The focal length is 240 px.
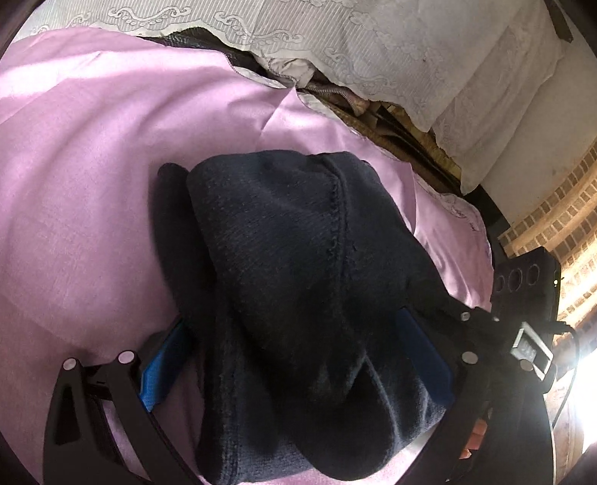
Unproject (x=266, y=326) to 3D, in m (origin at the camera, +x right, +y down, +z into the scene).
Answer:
(-0.012, 0.033, 0.086)

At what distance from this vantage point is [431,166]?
0.600m

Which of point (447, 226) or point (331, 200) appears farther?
point (447, 226)

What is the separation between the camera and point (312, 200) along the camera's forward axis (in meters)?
0.123

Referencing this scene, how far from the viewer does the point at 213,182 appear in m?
0.103

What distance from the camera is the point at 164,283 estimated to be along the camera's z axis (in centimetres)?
9.7

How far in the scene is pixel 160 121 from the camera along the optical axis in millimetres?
152

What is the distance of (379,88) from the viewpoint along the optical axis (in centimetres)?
40.0

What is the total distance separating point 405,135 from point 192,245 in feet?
1.941

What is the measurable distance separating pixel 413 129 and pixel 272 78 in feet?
1.190

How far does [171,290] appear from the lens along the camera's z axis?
0.314ft

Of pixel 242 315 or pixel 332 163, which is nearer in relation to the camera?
pixel 242 315

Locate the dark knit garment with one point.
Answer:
(301, 297)

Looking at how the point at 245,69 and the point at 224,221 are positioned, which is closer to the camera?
the point at 224,221

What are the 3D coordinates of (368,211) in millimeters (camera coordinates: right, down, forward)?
(42, -19, 137)

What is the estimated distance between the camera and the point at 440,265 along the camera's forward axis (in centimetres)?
30.8

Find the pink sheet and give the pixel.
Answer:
(91, 163)

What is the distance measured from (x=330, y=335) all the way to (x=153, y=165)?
0.148 meters

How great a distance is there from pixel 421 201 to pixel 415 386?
0.333 m
